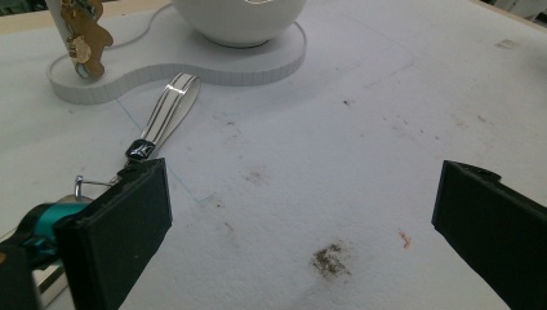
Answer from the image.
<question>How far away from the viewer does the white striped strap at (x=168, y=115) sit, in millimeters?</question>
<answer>204 mm</answer>
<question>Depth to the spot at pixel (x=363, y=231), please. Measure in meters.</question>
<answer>0.182 m</answer>
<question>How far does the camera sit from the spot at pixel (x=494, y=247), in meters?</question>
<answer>0.073 m</answer>
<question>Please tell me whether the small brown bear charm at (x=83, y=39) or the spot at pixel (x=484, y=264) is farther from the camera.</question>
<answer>the small brown bear charm at (x=83, y=39)</answer>
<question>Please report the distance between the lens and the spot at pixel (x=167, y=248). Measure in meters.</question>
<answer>0.156 m</answer>
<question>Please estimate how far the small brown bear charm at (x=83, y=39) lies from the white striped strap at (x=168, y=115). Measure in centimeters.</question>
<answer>7.6 cm</answer>
